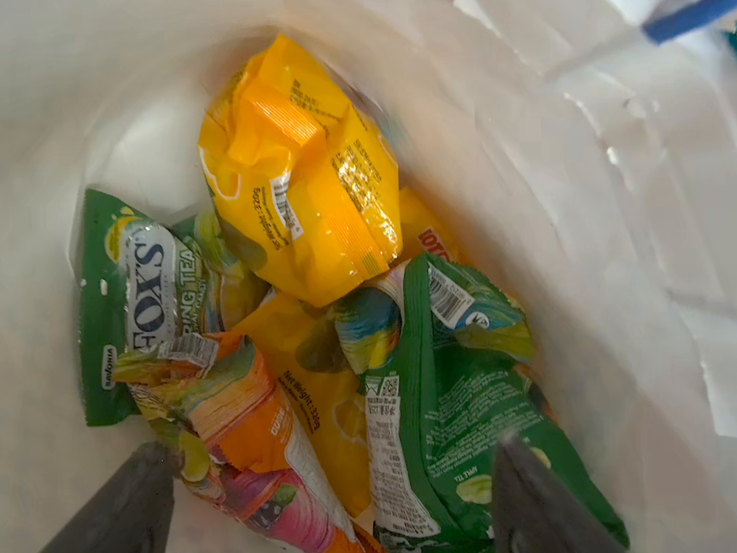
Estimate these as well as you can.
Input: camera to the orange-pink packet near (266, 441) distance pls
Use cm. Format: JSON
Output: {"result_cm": 23.9}
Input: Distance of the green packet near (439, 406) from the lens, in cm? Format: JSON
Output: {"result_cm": 23.6}
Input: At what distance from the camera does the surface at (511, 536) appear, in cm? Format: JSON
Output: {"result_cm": 9.6}
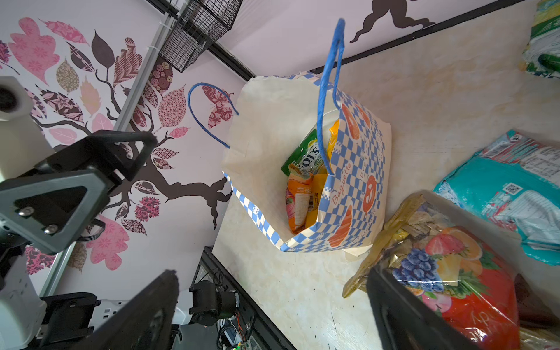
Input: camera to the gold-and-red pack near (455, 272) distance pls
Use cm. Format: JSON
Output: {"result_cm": 23.2}
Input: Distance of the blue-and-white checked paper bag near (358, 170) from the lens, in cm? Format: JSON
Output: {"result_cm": 25.5}
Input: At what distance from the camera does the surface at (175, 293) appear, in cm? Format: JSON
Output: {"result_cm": 9.4}
